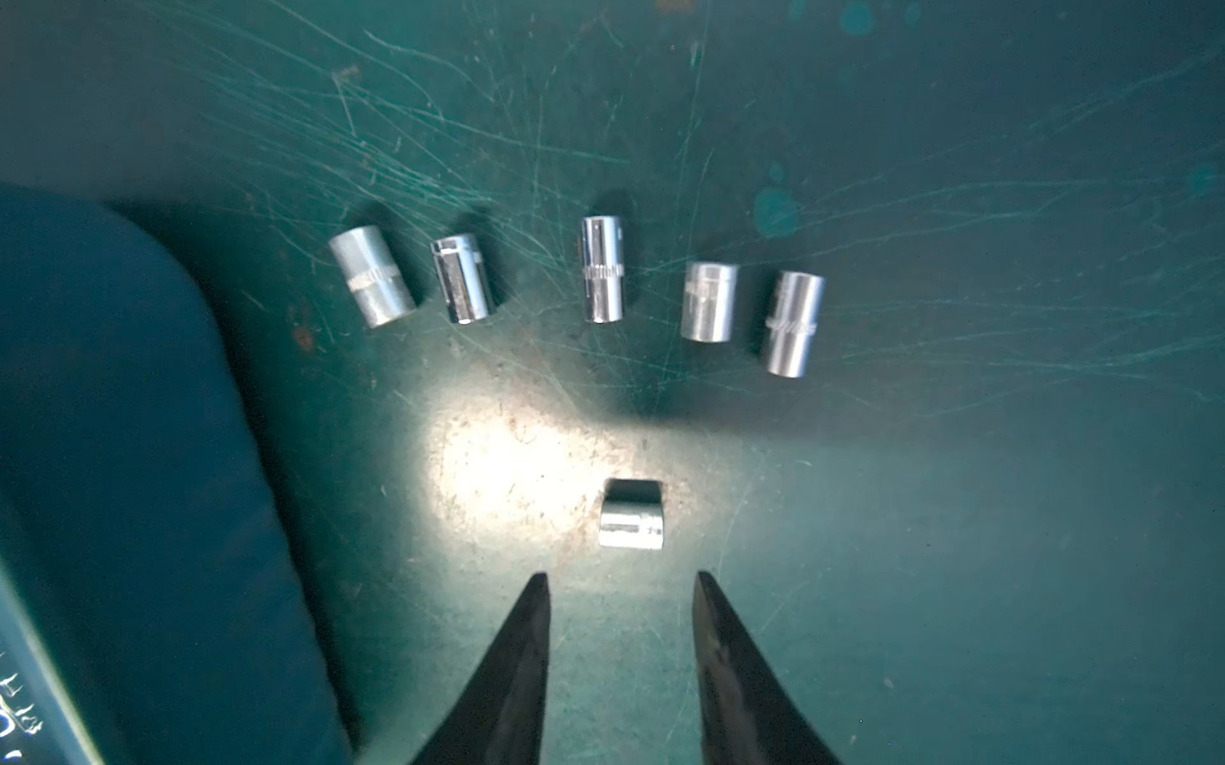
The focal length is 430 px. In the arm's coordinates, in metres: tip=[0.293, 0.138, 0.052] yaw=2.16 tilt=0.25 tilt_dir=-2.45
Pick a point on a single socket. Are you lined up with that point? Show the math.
Single socket: at (630, 515)
Where the gripper would land: (614, 531)
Gap right in the image ≈ 0.004 m
Gap up in the image ≈ 0.003 m
Image right, in the arm's axes = (cos(yaw), sin(yaw)) = (cos(2.16), sin(2.16)) = (-0.556, 0.831)
Image up, in the arm's axes = (-sin(yaw), cos(yaw)) = (-0.831, -0.556)
Move = gap right * image right + gap up * image up = 0.004 * (-0.556, 0.831) + 0.003 * (-0.831, -0.556) = (-0.005, 0.002) m
New position = tip + move = (0.293, 0.138) + (-0.005, 0.002) = (0.288, 0.140) m
Distance to move = sqrt((-0.005)^2 + 0.002^2) = 0.005 m
Lined up (within 0.02 m)? 0.005 < 0.02, so yes
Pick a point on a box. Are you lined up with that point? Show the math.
Box: at (133, 431)
Where the gripper would land: (614, 531)
Gap right in the image ≈ -0.104 m
Gap up in the image ≈ 0.037 m
Image right, in the arm's axes = (cos(yaw), sin(yaw)) = (cos(2.16), sin(2.16)) = (-0.556, 0.831)
Image up, in the arm's axes = (-sin(yaw), cos(yaw)) = (-0.831, -0.556)
Move = gap right * image right + gap up * image up = -0.104 * (-0.556, 0.831) + 0.037 * (-0.831, -0.556) = (0.027, -0.107) m
New position = tip + move = (0.293, 0.138) + (0.027, -0.107) = (0.320, 0.031) m
Distance to move = sqrt(0.027^2 + (-0.107)^2) = 0.110 m
Lined up (within 0.02 m)? 0.110 >= 0.02, so no
